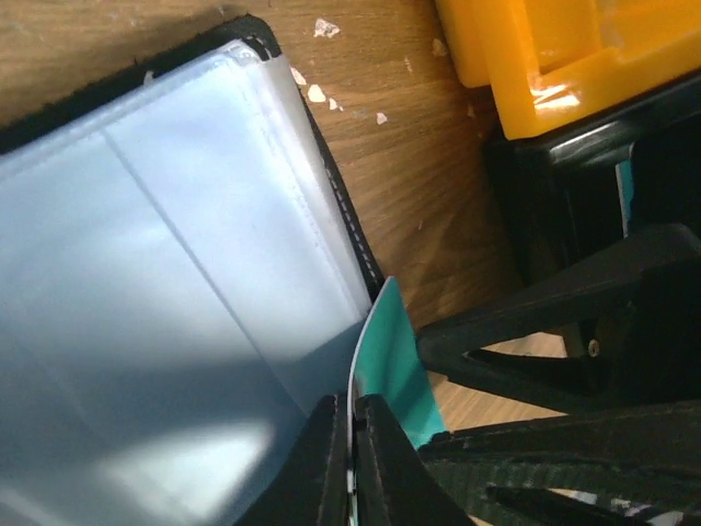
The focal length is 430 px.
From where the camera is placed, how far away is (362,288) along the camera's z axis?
0.100 metres

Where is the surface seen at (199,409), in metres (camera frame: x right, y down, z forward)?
(-0.026, 0.025, 0.075)

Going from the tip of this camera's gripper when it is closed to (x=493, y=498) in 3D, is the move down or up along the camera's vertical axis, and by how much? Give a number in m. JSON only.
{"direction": "down", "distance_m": 0.018}

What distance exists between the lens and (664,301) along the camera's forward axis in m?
0.112

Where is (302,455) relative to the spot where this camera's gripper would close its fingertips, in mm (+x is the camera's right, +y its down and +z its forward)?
(-8, -5, -29)

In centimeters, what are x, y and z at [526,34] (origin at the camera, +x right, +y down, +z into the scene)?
(4.2, -5.5, 10.0)

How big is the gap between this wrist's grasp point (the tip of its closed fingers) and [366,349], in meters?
0.016

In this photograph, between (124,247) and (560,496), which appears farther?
(560,496)

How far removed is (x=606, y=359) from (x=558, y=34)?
9.4cm

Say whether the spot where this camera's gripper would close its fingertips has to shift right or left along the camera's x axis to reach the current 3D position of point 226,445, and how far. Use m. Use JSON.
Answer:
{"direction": "left", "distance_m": 0.024}

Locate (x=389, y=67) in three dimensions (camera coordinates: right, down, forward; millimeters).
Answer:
(11, -55, 118)

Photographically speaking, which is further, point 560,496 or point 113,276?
point 560,496

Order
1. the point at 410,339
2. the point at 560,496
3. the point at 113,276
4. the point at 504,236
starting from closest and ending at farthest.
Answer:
the point at 113,276
the point at 560,496
the point at 410,339
the point at 504,236

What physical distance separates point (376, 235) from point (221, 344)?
5.7 centimetres

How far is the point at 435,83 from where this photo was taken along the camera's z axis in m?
0.134

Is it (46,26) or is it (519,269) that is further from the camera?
(519,269)

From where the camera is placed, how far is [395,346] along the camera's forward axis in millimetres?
116

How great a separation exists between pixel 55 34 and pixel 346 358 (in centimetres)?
7.9

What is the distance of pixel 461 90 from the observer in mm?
145

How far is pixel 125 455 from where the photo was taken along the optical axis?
0.067 m

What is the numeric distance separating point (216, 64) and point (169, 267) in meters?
0.034

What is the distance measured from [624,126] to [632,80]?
11 millimetres

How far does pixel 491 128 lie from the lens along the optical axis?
161mm

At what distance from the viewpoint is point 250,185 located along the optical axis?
0.076m

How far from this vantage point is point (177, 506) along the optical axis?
2.90 inches

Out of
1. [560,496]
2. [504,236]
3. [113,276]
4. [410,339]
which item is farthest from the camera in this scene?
[504,236]

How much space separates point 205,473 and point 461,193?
11.5cm
